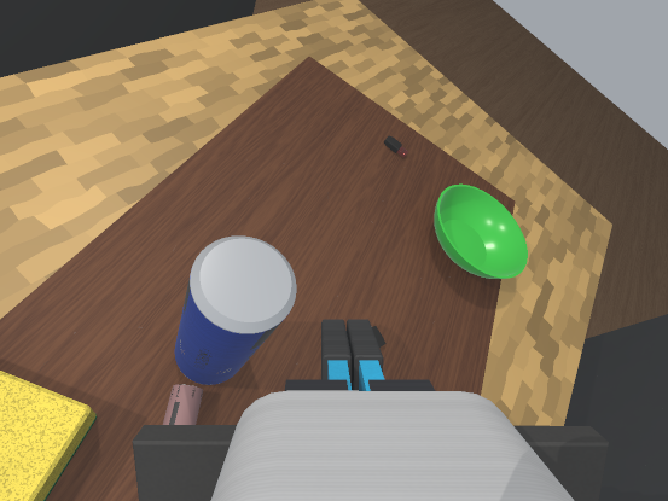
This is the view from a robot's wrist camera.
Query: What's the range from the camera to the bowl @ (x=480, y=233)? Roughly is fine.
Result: Approximately 485 millimetres.
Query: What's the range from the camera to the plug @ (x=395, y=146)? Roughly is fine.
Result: Approximately 498 millimetres.
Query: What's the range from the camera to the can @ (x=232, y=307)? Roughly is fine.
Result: Approximately 168 millimetres.
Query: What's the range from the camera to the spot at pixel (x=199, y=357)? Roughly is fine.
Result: Approximately 213 millimetres.
